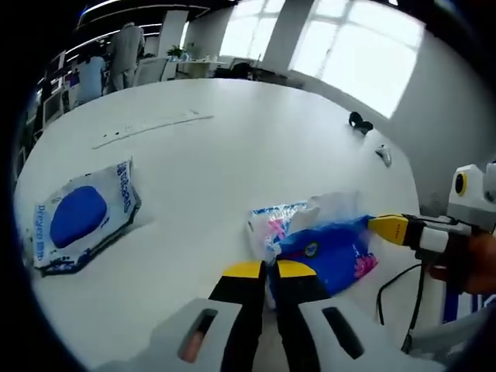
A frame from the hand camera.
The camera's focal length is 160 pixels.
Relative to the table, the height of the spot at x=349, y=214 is 0.053 m.
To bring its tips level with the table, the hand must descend 0.032 m.
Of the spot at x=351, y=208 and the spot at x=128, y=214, the spot at x=128, y=214 is lower.
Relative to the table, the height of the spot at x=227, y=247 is 0.000 m.
